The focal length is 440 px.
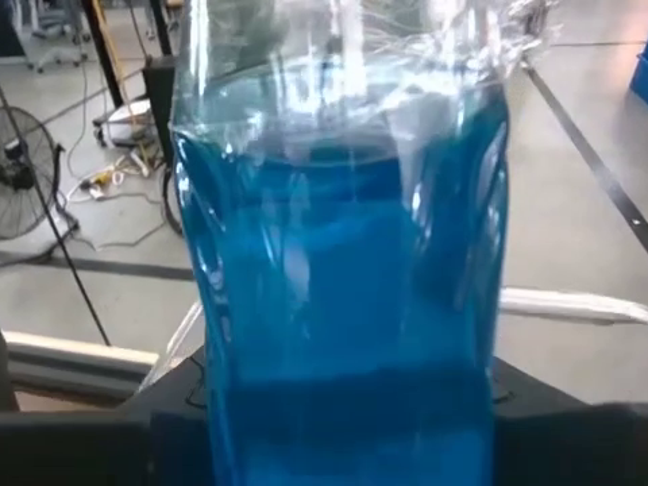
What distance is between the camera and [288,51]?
7.0 centimetres

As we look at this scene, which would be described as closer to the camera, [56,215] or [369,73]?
[369,73]

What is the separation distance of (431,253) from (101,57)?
10.826 ft

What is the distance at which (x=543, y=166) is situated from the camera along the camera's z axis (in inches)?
87.59

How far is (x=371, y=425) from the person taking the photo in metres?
0.062

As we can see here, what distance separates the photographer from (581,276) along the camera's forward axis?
1.579 m

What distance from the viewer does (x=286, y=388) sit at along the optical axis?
6.1cm

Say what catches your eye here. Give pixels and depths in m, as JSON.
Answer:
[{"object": "bottle", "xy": [351, 243], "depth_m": 0.062}]

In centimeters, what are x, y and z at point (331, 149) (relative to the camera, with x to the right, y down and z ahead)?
(0.1, -1.4, 6.4)

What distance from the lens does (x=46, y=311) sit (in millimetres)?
1509

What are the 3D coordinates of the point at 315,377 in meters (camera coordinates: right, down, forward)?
(-0.001, 0.019, 0.061)

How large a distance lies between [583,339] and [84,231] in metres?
1.989

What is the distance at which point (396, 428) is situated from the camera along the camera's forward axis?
0.203 feet

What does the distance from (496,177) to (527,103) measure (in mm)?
3240

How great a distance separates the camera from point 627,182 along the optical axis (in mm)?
2065

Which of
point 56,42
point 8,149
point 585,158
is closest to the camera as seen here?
point 8,149

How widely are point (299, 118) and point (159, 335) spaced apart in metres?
1.487

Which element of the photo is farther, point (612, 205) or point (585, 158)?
point (585, 158)
